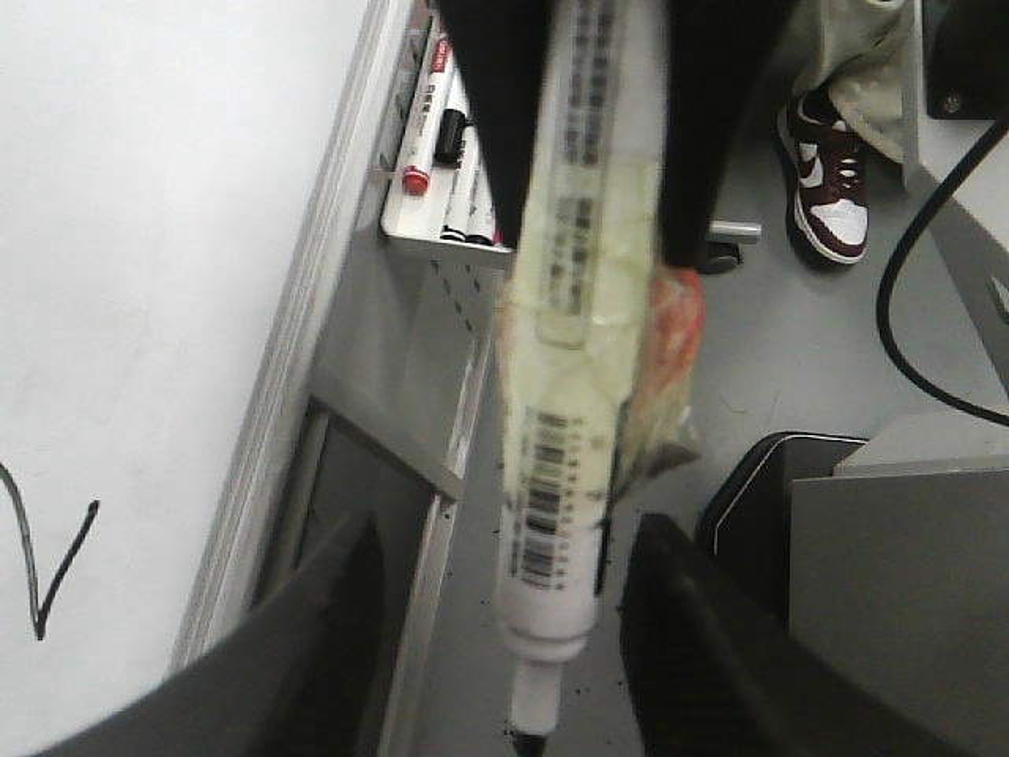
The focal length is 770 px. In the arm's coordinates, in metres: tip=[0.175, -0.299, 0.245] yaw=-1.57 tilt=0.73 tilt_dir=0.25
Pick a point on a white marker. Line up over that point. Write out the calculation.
White marker: at (432, 95)
Going straight down, the gripper lands at: (502, 568)
Error right in the image ≈ -0.102 m
Error up in the image ≈ 0.301 m
Image right, in the arm's axes = (cos(yaw), sin(yaw)) = (cos(-1.57), sin(-1.57)) = (0.001, -1.000)
Image up, in the arm's axes = (-sin(yaw), cos(yaw)) = (1.000, 0.001)
Move = error right * image right + error up * image up = -0.102 * (0.001, -1.000) + 0.301 * (1.000, 0.001) = (0.301, 0.102) m
Target = tip + move = (0.175, -0.299) + (0.301, 0.102) = (0.476, -0.197) m
Distance to move = sqrt(0.301^2 + 0.102^2) = 0.318 m
Lined up to begin with (within 0.02 m)? 0.318 >= 0.02, so no
